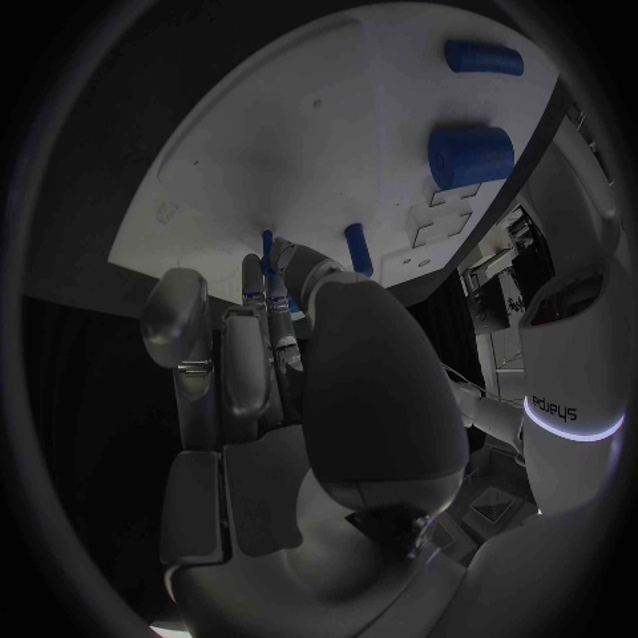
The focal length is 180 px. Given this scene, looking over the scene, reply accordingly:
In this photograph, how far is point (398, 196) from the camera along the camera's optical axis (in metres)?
0.133

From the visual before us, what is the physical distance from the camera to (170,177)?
2.39 inches

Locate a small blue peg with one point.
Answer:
(266,247)

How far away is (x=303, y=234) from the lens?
0.139 meters

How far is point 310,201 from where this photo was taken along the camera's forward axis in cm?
10.8

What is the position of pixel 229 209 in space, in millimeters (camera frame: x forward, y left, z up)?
(95, 52, 53)

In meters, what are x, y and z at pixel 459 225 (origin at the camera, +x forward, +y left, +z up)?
(0.148, -0.158, 0.082)

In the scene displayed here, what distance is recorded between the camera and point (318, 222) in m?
0.129

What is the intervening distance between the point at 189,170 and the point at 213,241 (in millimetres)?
71

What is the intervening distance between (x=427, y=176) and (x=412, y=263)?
0.160 metres

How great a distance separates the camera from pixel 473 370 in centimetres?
103.3

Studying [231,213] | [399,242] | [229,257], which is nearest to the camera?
[231,213]

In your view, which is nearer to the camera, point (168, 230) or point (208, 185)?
point (208, 185)

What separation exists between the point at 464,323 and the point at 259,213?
5.047 ft

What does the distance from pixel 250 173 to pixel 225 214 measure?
30 millimetres

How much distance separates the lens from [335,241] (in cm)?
15.7

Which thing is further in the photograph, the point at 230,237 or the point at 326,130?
the point at 230,237

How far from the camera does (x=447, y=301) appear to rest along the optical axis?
114.2cm
